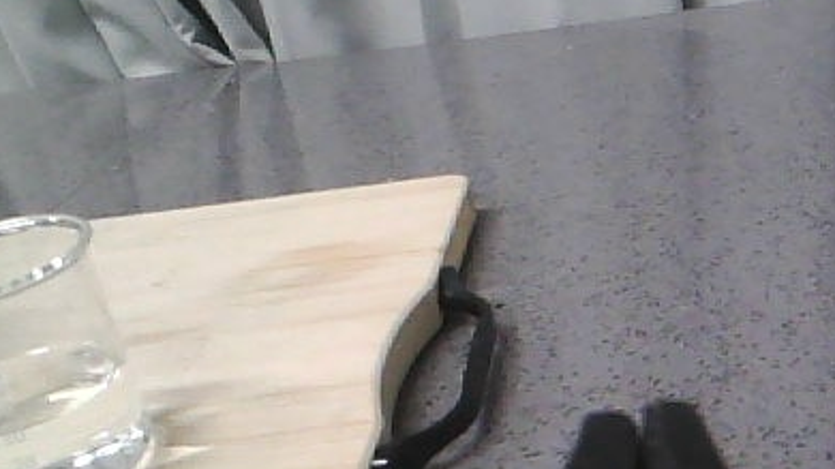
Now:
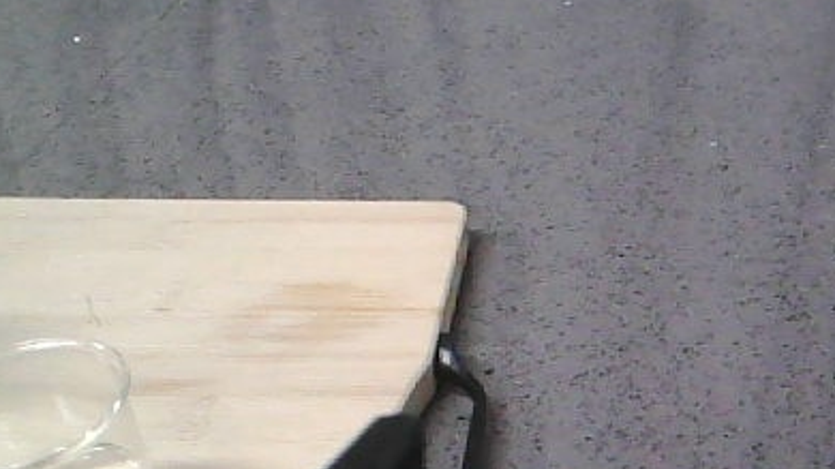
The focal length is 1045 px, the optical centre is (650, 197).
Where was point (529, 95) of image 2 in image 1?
[535, 111]
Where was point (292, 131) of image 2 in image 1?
[300, 166]
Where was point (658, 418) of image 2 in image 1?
[679, 317]
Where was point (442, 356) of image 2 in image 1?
[446, 289]
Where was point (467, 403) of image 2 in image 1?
[473, 325]
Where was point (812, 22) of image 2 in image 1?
[813, 26]
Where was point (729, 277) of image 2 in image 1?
[746, 206]
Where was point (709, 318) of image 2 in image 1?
[728, 237]
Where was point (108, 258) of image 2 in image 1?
[108, 258]
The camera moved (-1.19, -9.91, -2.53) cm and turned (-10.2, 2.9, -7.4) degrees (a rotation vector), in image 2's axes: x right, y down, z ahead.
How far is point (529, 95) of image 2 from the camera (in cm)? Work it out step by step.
In image 1: (535, 111)
Lens distortion: small
With the camera's turn undone = (535, 111) rotated by (10.2, -2.9, 7.4) degrees = (501, -100)
Shift in y = -100 - 95 = -195 px
Pixels from centre = -100 - 197 = -297 px
Depth = (focal length * move down - pixels from centre * move ahead) / shift = (1045 * (-9.91) - (-297) * (-2.53)) / (-195) = (-10355.95 - 751.41) / (-195) = -11107.36 / (-195) = 57.0 cm
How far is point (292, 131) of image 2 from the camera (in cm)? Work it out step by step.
In image 1: (300, 166)
Lens distortion: small
With the camera's turn undone = (300, 166) rotated by (10.2, -2.9, 7.4) degrees = (250, -76)
Shift in y = -76 - 131 = -207 px
Pixels from centre = -76 - 197 = -273 px
Depth = (focal length * move down - pixels from centre * move ahead) / shift = (1045 * (-9.91) - (-273) * (-2.53)) / (-207) = (-10355.95 - 690.69) / (-207) = -11046.64 / (-207) = 53.4 cm
